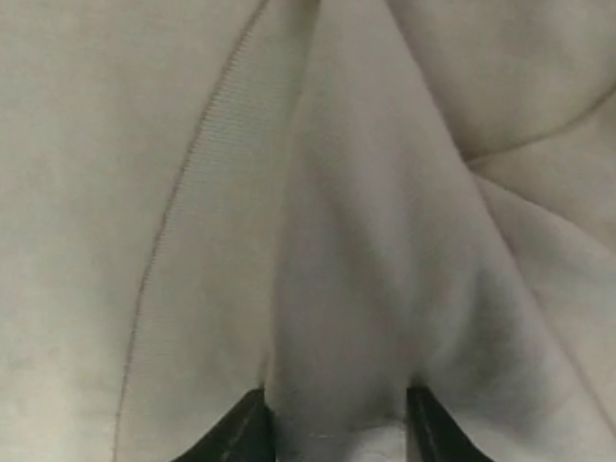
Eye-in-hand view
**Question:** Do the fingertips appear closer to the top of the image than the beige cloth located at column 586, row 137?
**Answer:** nope

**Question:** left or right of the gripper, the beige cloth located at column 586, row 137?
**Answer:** right

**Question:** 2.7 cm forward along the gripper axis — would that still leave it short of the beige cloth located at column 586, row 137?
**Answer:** nope

